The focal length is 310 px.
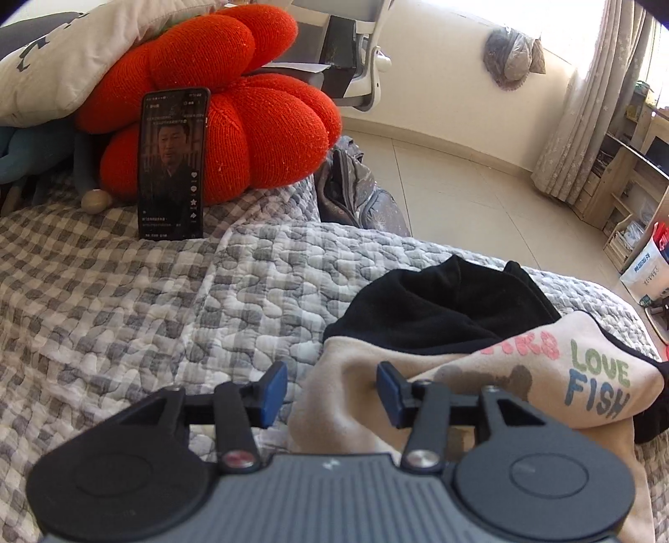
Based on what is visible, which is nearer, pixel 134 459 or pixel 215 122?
pixel 134 459

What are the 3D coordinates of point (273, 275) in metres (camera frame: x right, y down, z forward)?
(-0.047, -0.016, 0.259)

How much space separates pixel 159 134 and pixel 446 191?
146.2cm

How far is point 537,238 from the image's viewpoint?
1.304 metres

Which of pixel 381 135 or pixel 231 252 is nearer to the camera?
pixel 231 252

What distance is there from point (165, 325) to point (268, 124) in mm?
235

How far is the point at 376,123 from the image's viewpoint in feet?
6.112

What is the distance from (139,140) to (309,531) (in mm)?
343

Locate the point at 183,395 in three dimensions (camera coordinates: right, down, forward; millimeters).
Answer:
(-47, 32, 88)

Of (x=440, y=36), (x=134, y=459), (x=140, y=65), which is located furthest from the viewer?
(x=440, y=36)

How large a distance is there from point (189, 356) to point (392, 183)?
1.378m

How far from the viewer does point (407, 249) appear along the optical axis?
1.092ft

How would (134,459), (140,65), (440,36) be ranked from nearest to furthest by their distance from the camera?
(134,459), (140,65), (440,36)

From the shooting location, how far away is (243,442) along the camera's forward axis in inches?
2.60

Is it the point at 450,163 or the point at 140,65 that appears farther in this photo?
the point at 450,163

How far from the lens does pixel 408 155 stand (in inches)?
68.11

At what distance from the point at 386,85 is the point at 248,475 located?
218.2 centimetres

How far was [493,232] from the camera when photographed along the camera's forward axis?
124.4cm

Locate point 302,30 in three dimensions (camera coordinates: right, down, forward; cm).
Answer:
(-7.2, -70.0, 60.6)

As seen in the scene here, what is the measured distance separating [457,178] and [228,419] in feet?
6.062

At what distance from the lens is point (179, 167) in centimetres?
26.5

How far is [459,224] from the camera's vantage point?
48.53 inches

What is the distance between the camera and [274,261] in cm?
27.0
